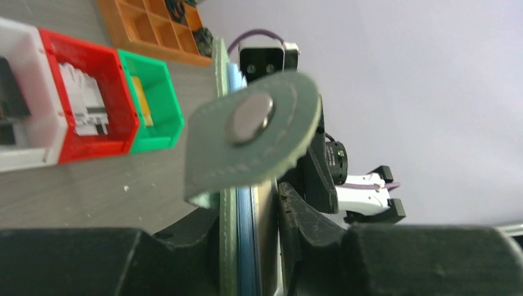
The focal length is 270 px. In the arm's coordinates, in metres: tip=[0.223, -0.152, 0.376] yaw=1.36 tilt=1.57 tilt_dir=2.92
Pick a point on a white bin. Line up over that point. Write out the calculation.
White bin: at (41, 132)
Where the gripper would land: left of the image
Gap right in the image ≈ -0.037 m (measured in the arm's xy plane; from this camera angle, the point appears right of the landing spot)
Gap up in the image ≈ 0.164 m
Image right, in the arm's axes = (cos(yaw), sin(yaw)) = (cos(1.36), sin(1.36)) = (0.209, 0.978)
Image up, in the arm's axes = (-sin(yaw), cos(yaw)) = (-0.978, 0.209)
Move = gap right · image right + gap up · image up = -0.037 · (0.209, 0.978) + 0.164 · (-0.978, 0.209) = (-0.168, -0.002) m
Target = tip + move = (0.223, -0.152) + (-0.168, -0.002) = (0.055, -0.154) m
Distance to move = √((-0.168)² + (-0.002)²) = 0.168 m
Lined up before the move (within 0.02 m)? 0.168 ≥ 0.02, so no
